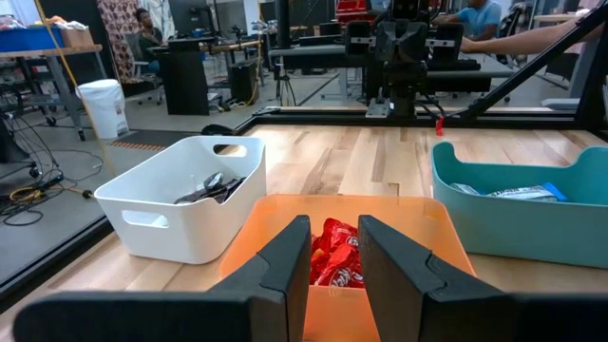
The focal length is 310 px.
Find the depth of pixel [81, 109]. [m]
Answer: 3.853
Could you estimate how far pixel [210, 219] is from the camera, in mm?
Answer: 314
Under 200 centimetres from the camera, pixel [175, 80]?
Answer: no
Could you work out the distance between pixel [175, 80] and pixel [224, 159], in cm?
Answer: 432.9
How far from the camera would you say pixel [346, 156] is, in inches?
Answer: 22.5
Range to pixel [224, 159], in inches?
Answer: 18.9
